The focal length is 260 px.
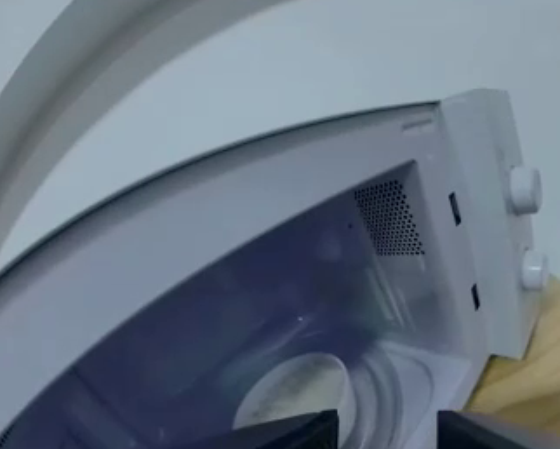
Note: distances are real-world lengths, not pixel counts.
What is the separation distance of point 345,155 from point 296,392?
0.18 m

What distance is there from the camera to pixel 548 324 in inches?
6.73

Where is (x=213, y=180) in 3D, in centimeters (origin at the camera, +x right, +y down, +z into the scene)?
(-2.2, -1.4, 9.1)

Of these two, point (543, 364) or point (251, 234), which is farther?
point (543, 364)

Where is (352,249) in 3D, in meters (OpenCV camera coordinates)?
(0.062, 0.021, 0.228)

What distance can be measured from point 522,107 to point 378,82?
0.29 meters

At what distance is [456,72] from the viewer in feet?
1.36

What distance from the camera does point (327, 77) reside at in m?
0.49

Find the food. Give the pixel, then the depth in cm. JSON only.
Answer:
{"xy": [291, 397], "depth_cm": 18.6}

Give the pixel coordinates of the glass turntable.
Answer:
(386, 411)

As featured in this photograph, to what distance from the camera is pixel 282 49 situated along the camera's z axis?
50.0 centimetres

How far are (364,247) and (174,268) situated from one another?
0.17 m

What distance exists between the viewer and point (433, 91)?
0.43 metres

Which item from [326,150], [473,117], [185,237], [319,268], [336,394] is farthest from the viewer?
[319,268]

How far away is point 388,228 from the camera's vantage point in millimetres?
181

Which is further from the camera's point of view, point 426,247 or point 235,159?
point 426,247

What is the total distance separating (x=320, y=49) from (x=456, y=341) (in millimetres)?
540

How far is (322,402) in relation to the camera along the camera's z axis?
0.550 ft

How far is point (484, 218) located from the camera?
0.15m
